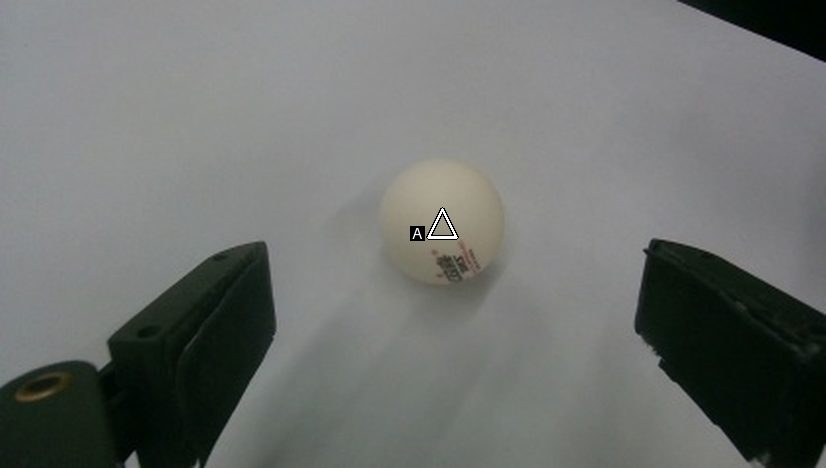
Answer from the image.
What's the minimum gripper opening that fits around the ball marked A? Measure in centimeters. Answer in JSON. {"estimate_cm": 4}
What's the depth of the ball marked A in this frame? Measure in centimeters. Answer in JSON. {"estimate_cm": 12}
